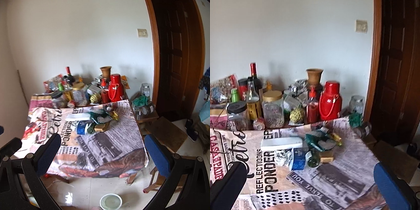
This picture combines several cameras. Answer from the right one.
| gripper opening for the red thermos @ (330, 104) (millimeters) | 106 |
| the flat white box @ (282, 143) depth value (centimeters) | 55.2 |
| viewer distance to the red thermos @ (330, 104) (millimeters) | 667 |
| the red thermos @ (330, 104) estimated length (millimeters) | 178 |
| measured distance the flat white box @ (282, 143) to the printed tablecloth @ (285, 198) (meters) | 0.215 |
